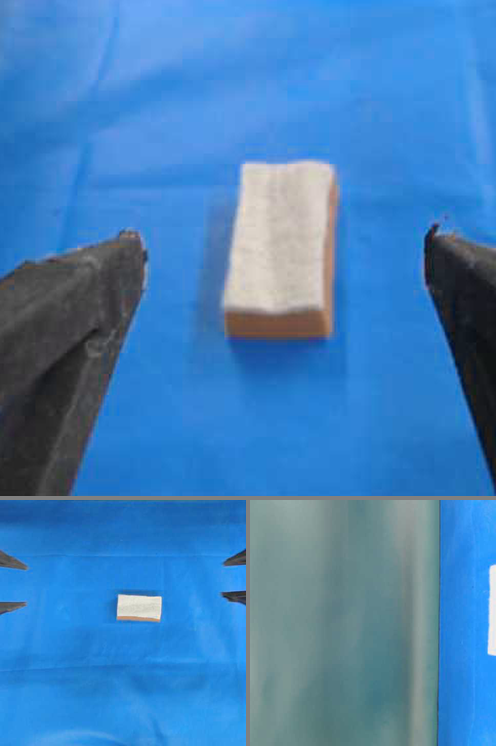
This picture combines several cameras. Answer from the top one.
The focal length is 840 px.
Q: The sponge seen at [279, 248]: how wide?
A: 57 mm.
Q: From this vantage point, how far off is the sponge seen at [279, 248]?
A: 455 mm.
